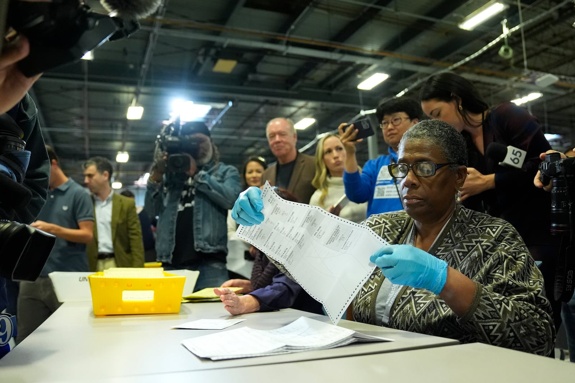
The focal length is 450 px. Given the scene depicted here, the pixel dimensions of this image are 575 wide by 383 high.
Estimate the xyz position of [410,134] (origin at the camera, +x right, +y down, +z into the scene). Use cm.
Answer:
(35, -16, 129)

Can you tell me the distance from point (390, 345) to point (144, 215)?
411 centimetres

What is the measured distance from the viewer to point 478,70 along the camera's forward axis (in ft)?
25.1

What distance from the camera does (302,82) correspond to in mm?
8500

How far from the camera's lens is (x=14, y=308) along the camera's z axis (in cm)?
250

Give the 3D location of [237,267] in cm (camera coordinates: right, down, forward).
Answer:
(-28, 43, 256)

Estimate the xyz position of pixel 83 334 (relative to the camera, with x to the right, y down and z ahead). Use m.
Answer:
(-0.50, 0.35, 1.11)

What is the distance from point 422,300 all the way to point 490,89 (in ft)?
27.4

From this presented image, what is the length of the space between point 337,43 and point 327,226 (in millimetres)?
6117

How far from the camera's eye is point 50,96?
8.31m

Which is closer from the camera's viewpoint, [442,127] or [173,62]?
[442,127]

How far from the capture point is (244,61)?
24.7 feet

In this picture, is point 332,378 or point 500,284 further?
point 500,284

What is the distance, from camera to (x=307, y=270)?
43.2 inches

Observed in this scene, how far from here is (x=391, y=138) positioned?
2105 millimetres

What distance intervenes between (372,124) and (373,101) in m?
6.96

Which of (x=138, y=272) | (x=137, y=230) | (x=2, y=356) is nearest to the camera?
(x=2, y=356)

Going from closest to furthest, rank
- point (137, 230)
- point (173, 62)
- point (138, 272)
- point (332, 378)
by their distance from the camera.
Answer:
point (332, 378)
point (138, 272)
point (137, 230)
point (173, 62)

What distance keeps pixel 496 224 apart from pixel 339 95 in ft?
25.9

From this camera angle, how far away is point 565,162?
115 centimetres

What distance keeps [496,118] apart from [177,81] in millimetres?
6936

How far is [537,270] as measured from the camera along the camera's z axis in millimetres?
1069

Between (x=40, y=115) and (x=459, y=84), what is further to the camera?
(x=40, y=115)
